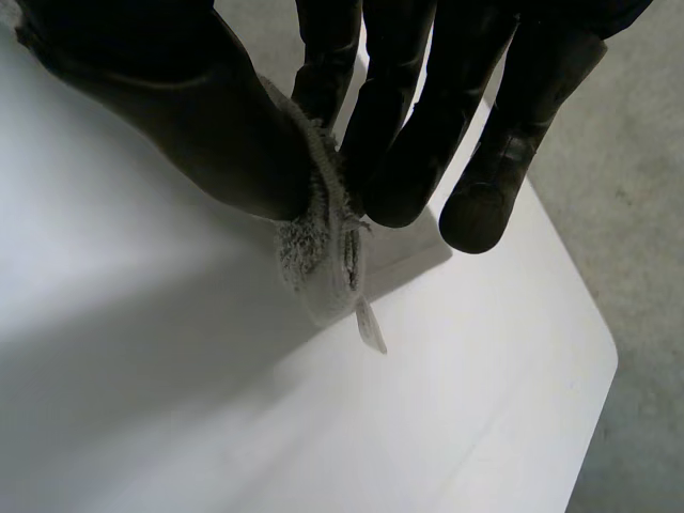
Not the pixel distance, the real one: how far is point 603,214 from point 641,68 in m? ~0.207 m
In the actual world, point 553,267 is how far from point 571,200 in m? ~0.124 m
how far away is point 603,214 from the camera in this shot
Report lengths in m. ~0.649 m
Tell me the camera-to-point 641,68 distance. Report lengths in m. ~0.571 m
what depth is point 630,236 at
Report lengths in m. ~0.634 m
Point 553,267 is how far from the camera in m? ~0.635 m
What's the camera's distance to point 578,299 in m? ~0.656 m
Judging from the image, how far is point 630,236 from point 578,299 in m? ~0.120 m
